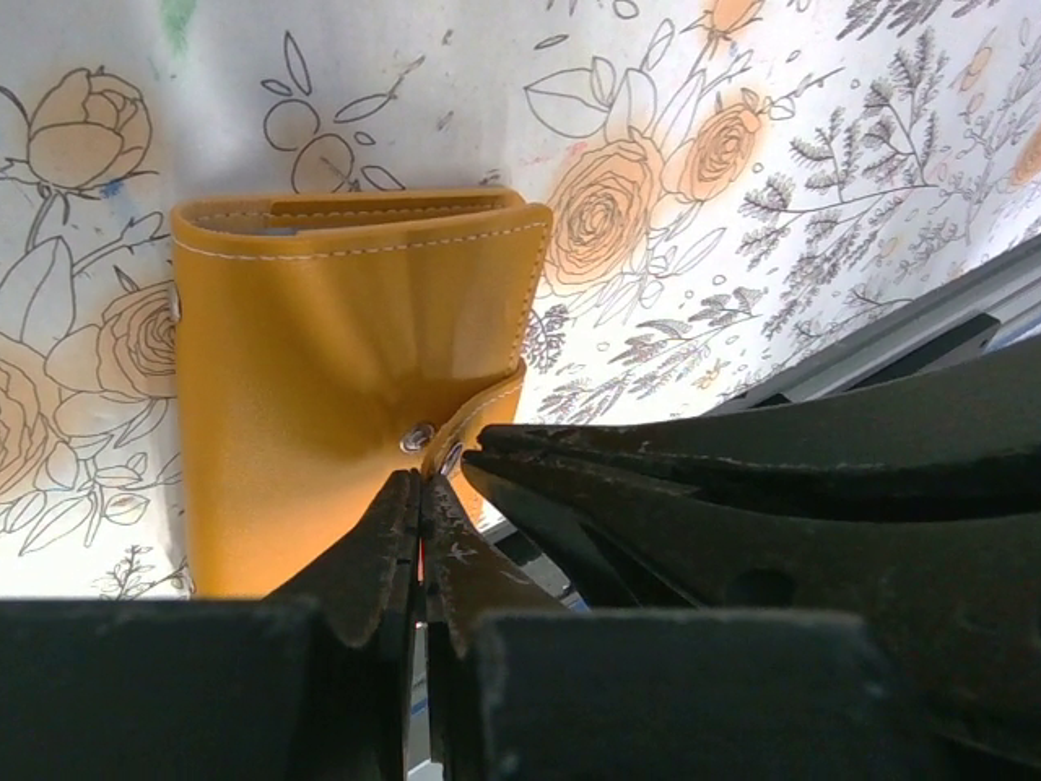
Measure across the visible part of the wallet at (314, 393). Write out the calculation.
Real size ≈ 7.4 cm
Opposite edges: (177, 398), (519, 387)
Size in pixels = sqrt((519 - 177)^2 + (398 - 387)^2) = 342 px
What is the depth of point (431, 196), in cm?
13.7
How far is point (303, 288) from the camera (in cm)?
11.1
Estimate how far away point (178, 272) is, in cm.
11.6
